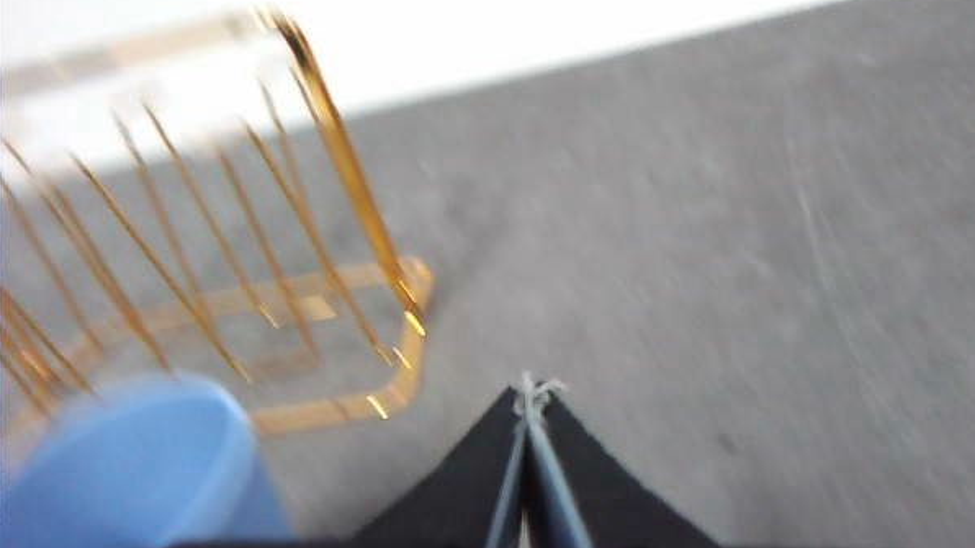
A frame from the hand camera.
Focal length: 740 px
How much lateral travel brings the tool tip in line with the blue cup, in inches? Roughly is fine.

left by 5

What is the remaining forward travel for the fingers to reach the blue cup, in inches? Roughly is fine. Number only.

3

